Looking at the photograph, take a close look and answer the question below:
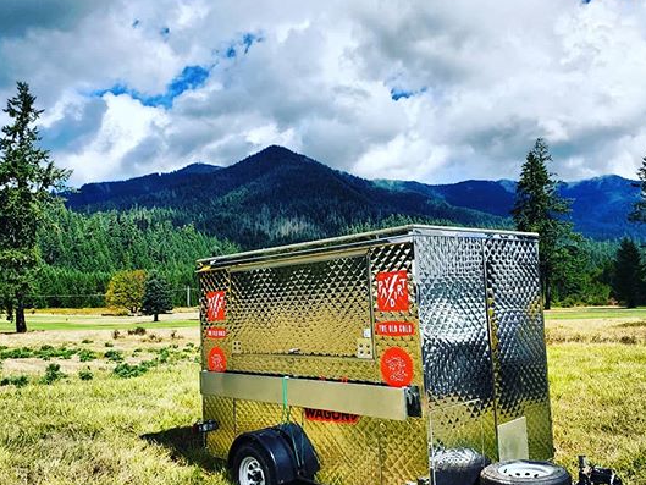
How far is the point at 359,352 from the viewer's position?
218 inches

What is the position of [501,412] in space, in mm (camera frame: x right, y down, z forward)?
(1788, 1704, 5636)

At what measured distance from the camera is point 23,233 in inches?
1546

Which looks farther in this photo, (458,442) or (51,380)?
(51,380)

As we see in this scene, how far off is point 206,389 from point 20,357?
19.1 m

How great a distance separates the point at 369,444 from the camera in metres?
5.31

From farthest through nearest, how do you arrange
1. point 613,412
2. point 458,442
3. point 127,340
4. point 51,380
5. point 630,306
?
1. point 630,306
2. point 127,340
3. point 51,380
4. point 613,412
5. point 458,442

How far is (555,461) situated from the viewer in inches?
270

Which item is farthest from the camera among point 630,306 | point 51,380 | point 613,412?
point 630,306

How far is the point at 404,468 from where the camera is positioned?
497 centimetres

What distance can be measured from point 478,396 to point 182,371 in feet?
42.7

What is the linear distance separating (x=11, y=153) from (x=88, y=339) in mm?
15403

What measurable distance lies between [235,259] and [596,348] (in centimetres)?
1500

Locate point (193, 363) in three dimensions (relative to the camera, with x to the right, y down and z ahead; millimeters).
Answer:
(-4499, 4211, 19703)

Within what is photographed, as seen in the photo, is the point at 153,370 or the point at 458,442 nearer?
the point at 458,442

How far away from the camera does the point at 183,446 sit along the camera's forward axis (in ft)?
27.4

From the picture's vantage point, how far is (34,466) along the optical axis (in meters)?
7.11

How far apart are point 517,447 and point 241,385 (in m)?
3.22

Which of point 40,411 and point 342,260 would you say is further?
point 40,411

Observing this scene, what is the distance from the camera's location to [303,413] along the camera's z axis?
6.05 metres

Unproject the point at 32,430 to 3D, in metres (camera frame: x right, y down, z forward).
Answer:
(-4.65, 3.01, 9.05)

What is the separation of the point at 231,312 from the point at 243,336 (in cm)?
38

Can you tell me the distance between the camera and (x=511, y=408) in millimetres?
5756
